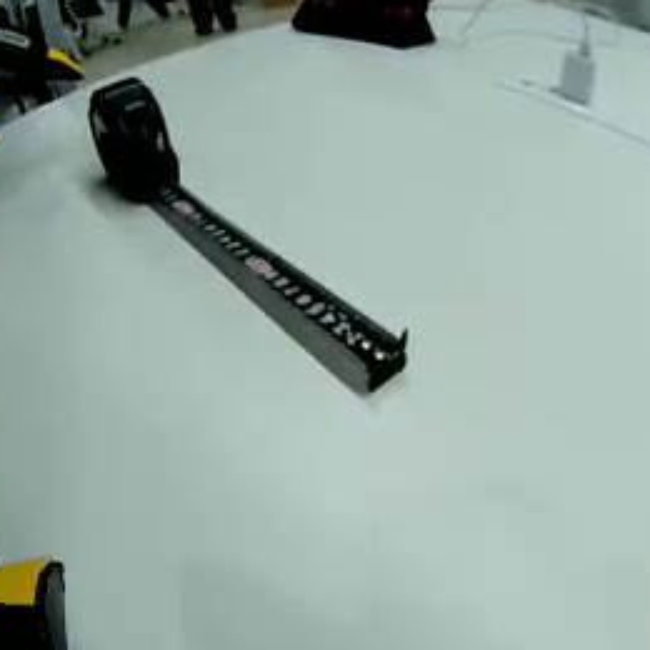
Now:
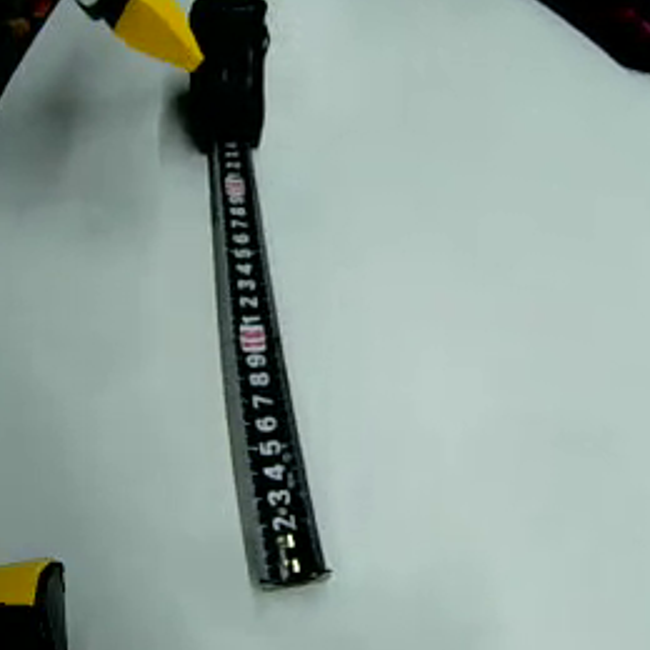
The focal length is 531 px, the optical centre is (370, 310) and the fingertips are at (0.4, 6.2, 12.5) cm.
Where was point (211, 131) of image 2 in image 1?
[141, 184]
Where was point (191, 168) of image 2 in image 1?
[137, 216]
